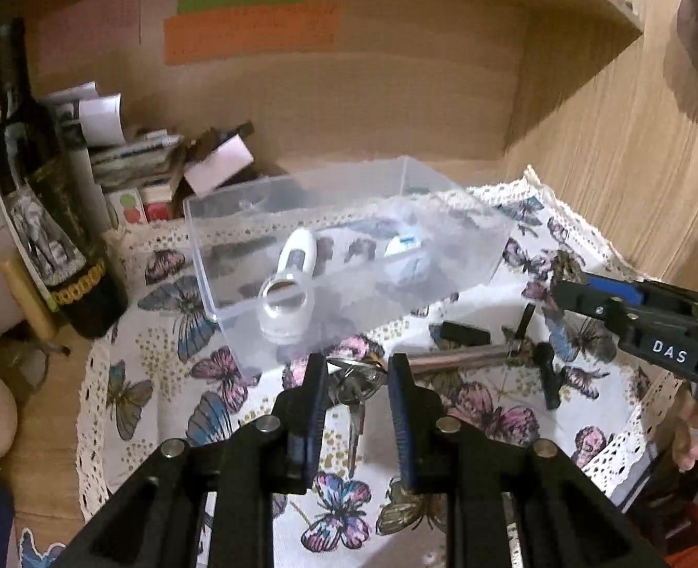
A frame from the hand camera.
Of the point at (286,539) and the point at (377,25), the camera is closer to the point at (286,539).
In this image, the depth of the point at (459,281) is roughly 278 mm.
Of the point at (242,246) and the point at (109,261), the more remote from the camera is the point at (242,246).
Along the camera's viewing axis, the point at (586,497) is 43 mm out.
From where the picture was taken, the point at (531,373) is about 225 mm away.
